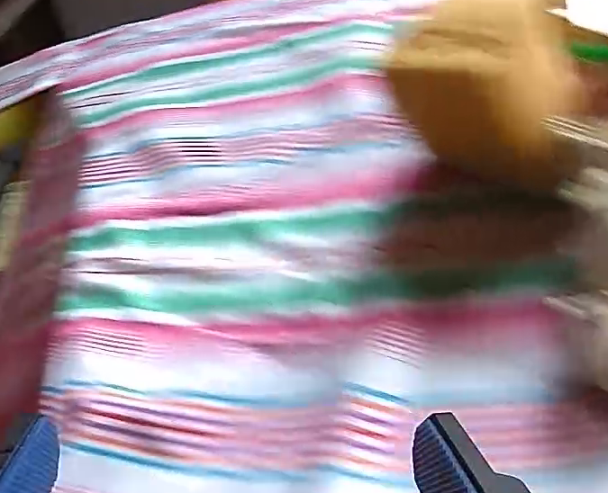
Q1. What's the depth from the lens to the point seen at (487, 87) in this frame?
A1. about 7.7 inches

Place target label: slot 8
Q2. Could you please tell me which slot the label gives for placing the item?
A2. The label gives slot 8.

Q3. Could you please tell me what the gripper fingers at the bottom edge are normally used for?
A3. They are normally used for grasping and holding objects.

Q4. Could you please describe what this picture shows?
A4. A blurry view from just above a gripper shows a striped cloth in white, pink, green and blue spread over a surface, with a tan-orange object near the top right.

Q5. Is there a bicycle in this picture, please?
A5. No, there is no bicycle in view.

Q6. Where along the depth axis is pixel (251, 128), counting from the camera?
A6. about 13.0 inches

